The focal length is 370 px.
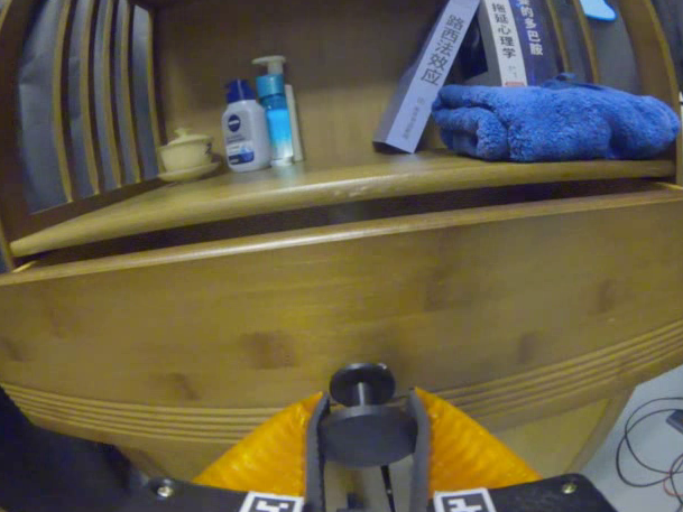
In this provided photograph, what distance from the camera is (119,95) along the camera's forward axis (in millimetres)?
387

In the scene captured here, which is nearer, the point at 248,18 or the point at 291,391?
the point at 291,391

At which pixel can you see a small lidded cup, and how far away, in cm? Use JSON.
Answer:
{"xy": [186, 151], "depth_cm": 44.3}

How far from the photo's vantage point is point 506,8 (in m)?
0.30

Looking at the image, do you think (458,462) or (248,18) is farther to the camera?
(248,18)

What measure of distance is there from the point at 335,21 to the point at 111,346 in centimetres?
57.1

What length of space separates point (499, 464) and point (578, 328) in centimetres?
11.4

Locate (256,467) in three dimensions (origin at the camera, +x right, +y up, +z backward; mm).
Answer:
(-26, -70, -88)

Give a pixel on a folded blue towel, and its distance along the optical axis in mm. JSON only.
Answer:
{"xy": [554, 123], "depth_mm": 193}

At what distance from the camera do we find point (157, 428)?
16.7 cm

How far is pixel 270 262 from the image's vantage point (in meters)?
0.14

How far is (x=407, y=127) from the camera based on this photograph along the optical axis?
1.225 ft

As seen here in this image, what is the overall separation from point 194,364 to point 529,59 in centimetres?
46.4

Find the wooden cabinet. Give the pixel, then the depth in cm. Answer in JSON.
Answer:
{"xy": [341, 67], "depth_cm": 49.4}

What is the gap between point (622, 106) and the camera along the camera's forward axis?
17.9cm

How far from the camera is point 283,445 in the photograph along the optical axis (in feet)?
0.34

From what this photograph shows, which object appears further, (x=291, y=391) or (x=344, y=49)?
(x=344, y=49)

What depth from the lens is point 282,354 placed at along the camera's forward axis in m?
0.16

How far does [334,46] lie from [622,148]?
1.490 feet

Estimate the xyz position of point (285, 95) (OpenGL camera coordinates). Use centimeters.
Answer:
(-8.1, 25.4, -46.1)

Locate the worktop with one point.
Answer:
[319, 185]
